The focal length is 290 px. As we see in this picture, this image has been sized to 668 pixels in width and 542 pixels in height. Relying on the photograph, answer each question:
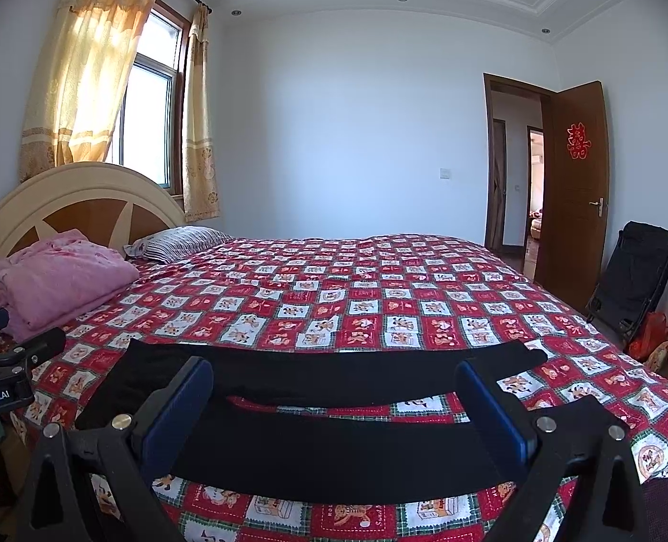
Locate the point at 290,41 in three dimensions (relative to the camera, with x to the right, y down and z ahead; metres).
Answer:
(-0.407, -2.179, 2.123)

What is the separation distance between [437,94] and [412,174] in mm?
819

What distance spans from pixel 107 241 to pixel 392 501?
62.79 inches

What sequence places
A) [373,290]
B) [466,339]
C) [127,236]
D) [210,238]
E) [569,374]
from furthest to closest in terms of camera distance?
[210,238]
[127,236]
[373,290]
[466,339]
[569,374]

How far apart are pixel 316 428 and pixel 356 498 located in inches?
4.93

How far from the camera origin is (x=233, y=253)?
141.3 cm

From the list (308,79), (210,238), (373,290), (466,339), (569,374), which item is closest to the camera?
(569,374)

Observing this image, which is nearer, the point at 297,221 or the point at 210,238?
the point at 210,238

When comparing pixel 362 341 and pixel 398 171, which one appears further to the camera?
pixel 398 171

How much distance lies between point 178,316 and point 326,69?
2.460 metres

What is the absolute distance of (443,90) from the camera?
7.034ft

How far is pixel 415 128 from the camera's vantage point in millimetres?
2288

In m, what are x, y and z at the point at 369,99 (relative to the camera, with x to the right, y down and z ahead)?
(0.308, -1.507, 2.253)

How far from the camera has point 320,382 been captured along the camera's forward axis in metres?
0.474

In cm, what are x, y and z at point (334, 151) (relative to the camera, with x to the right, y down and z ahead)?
(0.3, -104.7, 241.4)

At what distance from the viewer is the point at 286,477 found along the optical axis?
295 millimetres

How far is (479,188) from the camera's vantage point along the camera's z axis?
7.757ft

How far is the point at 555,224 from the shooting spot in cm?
229.1

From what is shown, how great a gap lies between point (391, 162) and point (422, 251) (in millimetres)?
1338

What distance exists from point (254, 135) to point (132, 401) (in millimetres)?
2540

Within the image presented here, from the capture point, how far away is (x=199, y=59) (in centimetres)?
166.7

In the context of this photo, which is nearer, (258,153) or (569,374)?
(569,374)

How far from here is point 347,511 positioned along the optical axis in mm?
253
